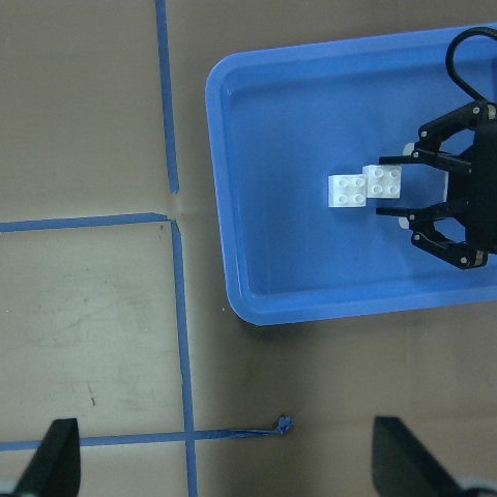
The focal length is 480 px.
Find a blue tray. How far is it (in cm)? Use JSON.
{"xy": [299, 114], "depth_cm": 48.9}
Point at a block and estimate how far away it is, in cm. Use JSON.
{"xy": [346, 186], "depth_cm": 47.5}
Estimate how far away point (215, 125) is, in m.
0.462
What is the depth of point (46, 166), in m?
0.500
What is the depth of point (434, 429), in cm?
51.8
